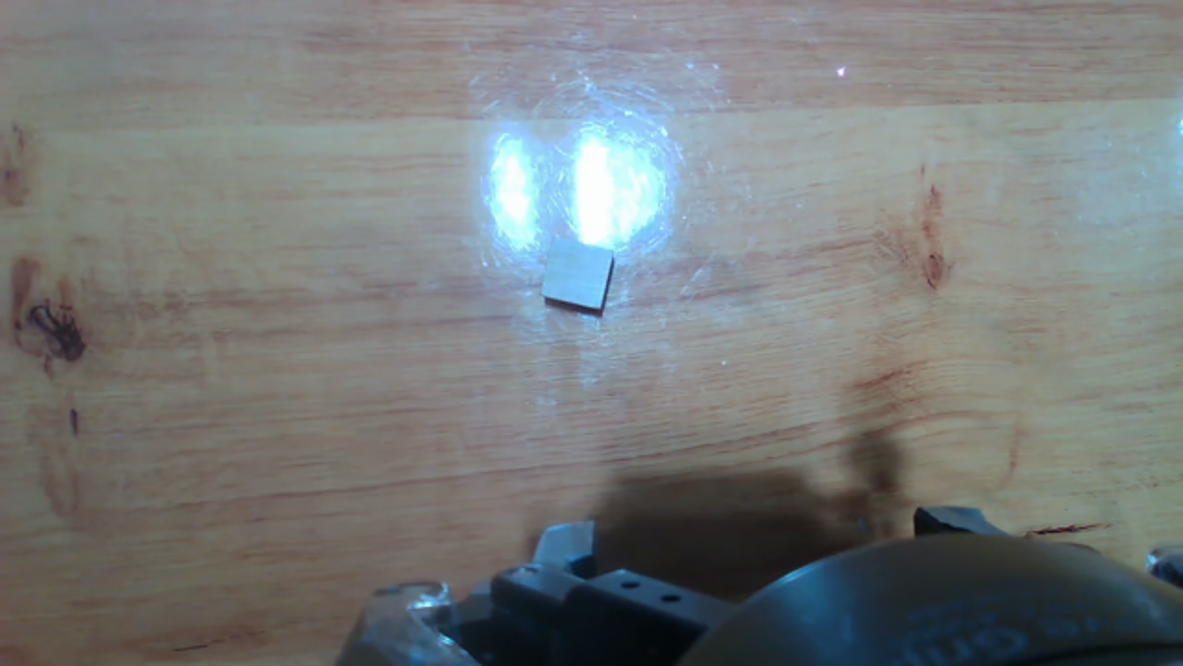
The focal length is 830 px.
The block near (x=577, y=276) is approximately 29 millimetres in width.
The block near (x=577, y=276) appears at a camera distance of 398 millimetres.
